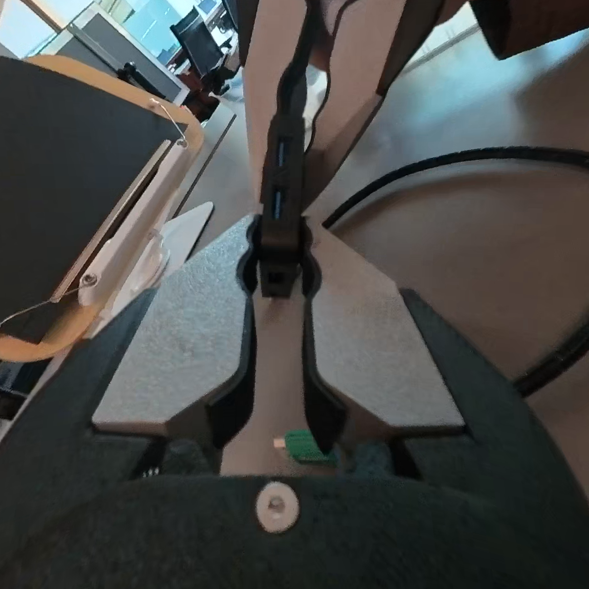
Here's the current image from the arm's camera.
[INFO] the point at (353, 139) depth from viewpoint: 158 mm.
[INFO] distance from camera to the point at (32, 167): 342 mm.
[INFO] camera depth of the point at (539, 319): 157 mm.
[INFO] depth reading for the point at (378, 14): 141 mm.
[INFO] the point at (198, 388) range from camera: 72 mm.
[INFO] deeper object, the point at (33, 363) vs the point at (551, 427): The point at (33, 363).
